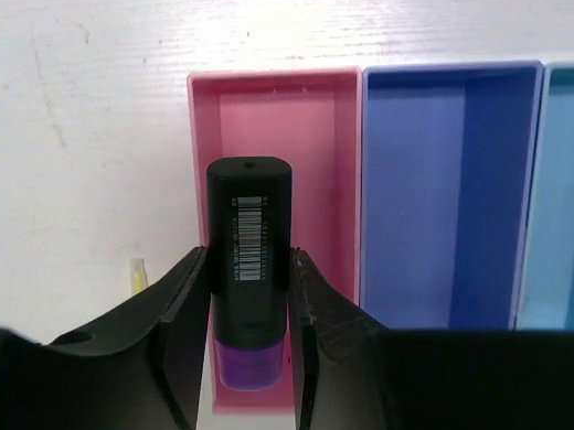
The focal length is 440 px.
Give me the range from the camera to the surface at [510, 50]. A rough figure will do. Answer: 25 centimeters
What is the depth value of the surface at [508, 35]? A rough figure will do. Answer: 25 centimeters
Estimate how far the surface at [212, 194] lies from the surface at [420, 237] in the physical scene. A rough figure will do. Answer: 18 centimeters
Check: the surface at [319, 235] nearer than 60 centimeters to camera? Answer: yep
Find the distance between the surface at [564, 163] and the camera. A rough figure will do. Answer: 26 centimeters
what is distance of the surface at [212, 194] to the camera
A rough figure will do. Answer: 13 centimeters
